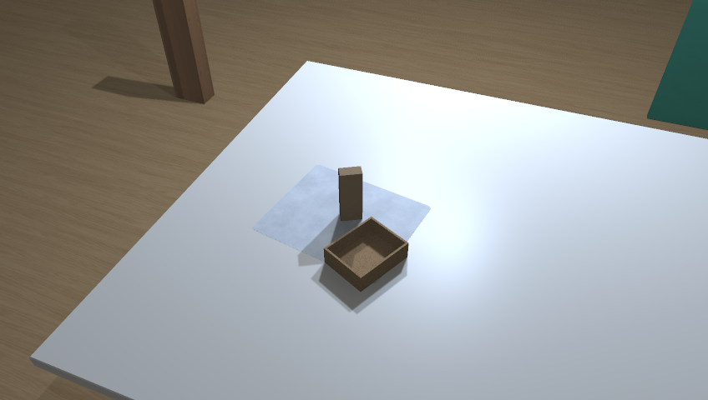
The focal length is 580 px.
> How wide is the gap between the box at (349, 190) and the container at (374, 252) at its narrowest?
Roughly 1.5 inches
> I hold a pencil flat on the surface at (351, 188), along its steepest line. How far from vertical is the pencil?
Roughly 0°
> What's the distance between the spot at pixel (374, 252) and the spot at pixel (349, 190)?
Roughly 5.5 inches
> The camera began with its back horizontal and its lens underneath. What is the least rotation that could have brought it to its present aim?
Roughly 48°
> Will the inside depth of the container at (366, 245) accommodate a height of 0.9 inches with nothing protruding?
Yes
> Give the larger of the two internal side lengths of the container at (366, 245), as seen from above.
Roughly 4.9 inches
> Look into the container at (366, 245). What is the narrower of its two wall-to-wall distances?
Roughly 3.9 inches
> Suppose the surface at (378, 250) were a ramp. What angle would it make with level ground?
Roughly 0°
